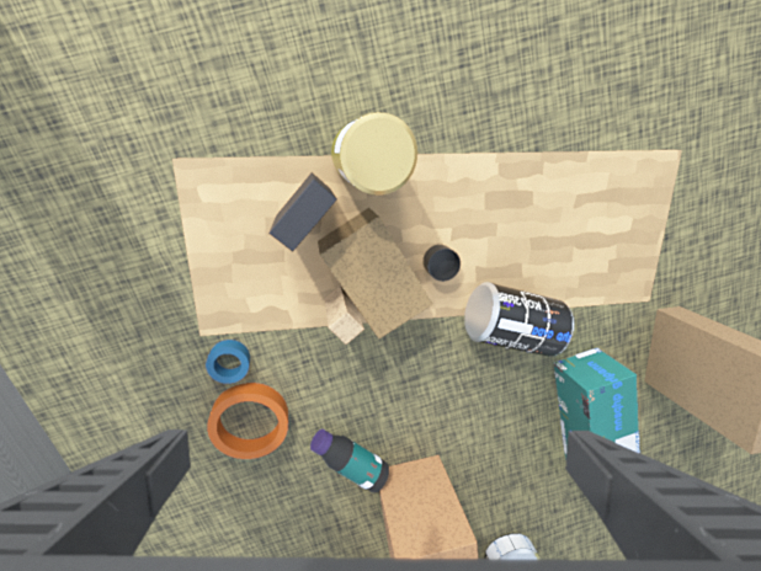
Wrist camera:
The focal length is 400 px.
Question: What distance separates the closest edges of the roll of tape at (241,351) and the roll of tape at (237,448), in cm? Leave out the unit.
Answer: 1.5

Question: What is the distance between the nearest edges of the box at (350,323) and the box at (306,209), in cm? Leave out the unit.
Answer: 8.6

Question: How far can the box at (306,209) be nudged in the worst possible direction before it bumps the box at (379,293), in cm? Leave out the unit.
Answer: 2.8

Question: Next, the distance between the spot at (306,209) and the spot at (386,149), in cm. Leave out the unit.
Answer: 8.5

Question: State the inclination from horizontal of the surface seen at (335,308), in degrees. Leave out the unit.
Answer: 90

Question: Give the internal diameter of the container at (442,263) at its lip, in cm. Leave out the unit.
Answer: 3.9

